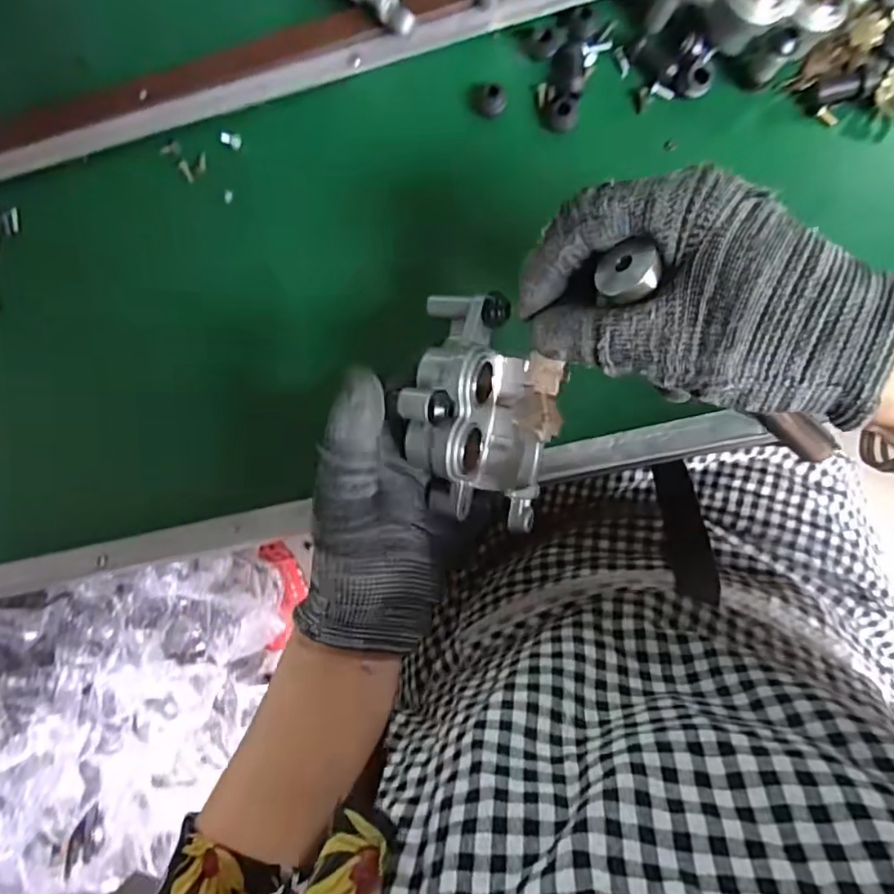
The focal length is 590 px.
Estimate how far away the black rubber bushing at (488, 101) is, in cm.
34.9
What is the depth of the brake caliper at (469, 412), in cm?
27.9
